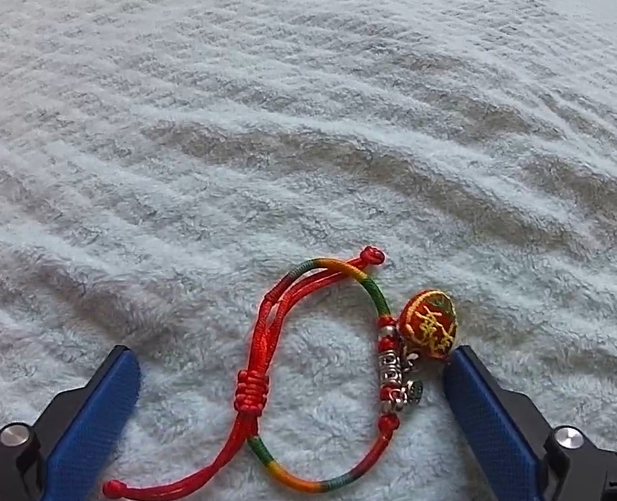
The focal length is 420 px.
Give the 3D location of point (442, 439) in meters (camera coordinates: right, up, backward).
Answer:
(0.035, -0.049, -0.095)

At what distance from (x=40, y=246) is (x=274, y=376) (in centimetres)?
9.6

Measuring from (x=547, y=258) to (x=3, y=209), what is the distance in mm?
207

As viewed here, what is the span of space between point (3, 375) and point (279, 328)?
90 millimetres

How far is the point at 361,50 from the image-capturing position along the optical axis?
0.620 feet

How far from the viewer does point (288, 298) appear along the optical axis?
4.46 inches

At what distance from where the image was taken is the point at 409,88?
0.563ft

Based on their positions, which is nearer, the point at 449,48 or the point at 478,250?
the point at 478,250

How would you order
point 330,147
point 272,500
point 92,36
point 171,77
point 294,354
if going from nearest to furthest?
point 272,500 → point 294,354 → point 330,147 → point 171,77 → point 92,36

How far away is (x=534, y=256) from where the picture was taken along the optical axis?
0.409 ft

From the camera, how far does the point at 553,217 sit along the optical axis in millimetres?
133

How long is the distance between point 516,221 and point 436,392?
0.068 m

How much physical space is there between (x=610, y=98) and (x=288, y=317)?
224 millimetres

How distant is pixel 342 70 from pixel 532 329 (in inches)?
5.44

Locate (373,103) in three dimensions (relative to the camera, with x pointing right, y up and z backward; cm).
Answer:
(2.8, 6.2, -16.6)

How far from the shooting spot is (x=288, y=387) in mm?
103

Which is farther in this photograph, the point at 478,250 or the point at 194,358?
the point at 478,250

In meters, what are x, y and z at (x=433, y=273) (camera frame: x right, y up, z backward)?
(0.038, -0.007, -0.122)

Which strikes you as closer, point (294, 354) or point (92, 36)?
point (294, 354)

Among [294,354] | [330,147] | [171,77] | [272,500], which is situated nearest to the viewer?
[272,500]

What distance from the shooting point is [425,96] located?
6.63 inches

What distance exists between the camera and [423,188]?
0.140 m

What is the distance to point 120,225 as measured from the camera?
0.431 feet
